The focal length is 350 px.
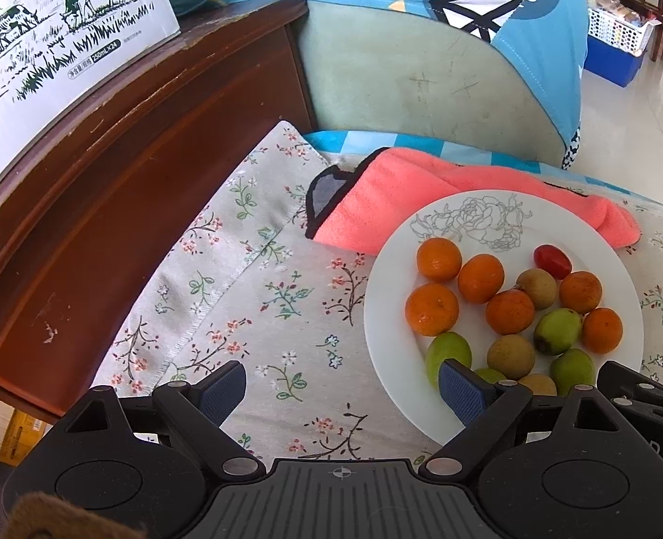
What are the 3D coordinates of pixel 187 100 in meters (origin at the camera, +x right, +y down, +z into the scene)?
(-0.121, -0.143, 0.250)

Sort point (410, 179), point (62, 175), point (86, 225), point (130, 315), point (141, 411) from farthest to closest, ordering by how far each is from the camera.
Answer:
1. point (410, 179)
2. point (130, 315)
3. point (86, 225)
4. point (62, 175)
5. point (141, 411)

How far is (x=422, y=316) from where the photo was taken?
0.660ft

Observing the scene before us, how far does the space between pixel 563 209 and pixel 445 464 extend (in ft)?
0.842

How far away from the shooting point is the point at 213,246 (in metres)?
0.288

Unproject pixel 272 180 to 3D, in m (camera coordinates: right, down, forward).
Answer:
(-0.059, -0.088, 0.334)

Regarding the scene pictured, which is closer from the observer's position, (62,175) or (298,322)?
(62,175)

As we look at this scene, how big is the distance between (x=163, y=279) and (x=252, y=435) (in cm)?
14.4

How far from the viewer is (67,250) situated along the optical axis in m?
0.198

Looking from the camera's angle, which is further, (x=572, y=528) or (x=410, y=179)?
(x=410, y=179)

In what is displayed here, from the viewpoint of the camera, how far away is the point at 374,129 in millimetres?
411

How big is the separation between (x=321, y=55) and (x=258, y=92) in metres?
0.101

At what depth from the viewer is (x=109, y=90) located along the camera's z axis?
191 mm

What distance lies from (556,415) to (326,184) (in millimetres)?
297

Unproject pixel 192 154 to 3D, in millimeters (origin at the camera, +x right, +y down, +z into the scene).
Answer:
(-122, -102, 277)

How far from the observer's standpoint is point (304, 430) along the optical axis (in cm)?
20.3

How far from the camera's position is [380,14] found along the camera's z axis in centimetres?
28.3

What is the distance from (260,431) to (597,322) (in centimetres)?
22.9

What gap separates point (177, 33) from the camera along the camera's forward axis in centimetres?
25.8

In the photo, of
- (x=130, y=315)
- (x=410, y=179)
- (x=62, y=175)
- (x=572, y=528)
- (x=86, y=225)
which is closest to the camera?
(x=572, y=528)

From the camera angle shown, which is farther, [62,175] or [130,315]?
[130,315]

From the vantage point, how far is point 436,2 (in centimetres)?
24.4

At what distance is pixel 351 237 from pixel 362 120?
221 millimetres
